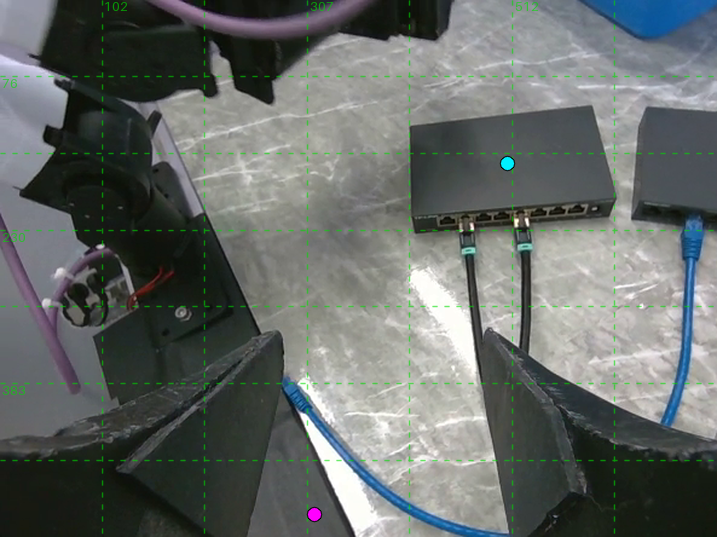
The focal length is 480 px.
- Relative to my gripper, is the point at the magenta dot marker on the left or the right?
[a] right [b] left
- [b] left
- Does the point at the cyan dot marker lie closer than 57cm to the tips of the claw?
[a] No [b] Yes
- [b] Yes
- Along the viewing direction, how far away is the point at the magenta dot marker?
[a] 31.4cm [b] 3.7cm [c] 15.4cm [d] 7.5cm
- [a] 31.4cm
